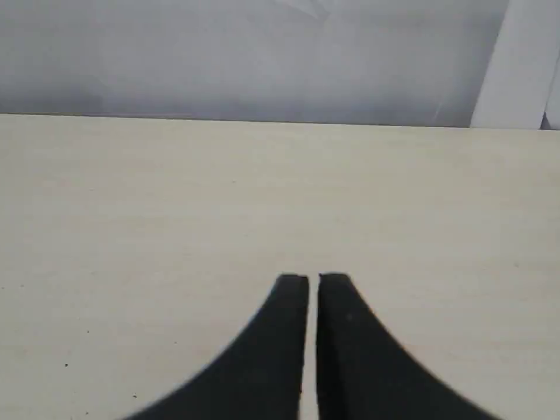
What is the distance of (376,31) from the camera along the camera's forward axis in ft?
2.18

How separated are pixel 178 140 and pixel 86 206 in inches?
6.53

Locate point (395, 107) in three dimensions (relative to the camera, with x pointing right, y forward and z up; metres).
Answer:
(0.161, 0.719, 0.144)

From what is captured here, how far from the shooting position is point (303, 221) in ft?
1.60

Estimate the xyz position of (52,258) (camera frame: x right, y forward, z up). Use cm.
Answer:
(-18.1, 42.9, -3.8)

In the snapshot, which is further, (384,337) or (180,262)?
(180,262)

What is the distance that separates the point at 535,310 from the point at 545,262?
0.233 feet

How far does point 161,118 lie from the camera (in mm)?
684

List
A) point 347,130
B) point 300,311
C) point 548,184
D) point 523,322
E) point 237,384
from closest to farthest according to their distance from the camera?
point 237,384 → point 300,311 → point 523,322 → point 548,184 → point 347,130

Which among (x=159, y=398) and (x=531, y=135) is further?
(x=531, y=135)

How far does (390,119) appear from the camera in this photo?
729mm

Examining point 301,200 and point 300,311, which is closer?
point 300,311

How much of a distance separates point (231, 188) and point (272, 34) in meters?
0.24

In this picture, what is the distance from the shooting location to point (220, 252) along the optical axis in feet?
1.45

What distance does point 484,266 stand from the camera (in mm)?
437

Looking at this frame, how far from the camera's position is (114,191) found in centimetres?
52.3

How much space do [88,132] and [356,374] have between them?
624mm

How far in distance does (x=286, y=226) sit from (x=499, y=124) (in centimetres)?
40.3

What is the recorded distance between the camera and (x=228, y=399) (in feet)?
0.22

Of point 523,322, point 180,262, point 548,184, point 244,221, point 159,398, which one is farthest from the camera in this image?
point 548,184

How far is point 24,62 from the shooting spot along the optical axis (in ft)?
2.21

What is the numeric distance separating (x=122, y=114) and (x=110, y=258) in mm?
338

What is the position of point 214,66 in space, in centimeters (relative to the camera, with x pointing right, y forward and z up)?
(-8.5, 68.4, 18.7)
